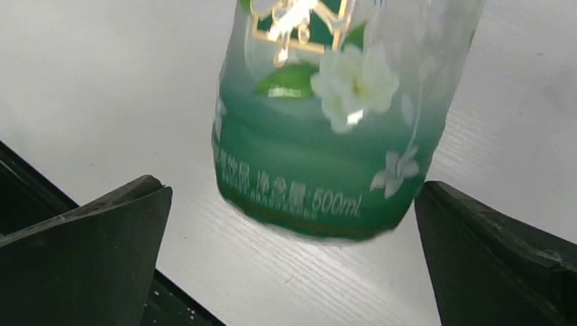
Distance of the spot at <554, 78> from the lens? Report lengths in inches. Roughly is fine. roughly 12 in
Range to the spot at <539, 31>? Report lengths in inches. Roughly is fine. roughly 12 in
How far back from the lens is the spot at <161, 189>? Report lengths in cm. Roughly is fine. roughly 15 cm
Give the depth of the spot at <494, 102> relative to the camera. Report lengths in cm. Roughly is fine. roughly 32 cm
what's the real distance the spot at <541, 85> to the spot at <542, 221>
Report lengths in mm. roughly 97 mm
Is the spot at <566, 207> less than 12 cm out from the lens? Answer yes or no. no
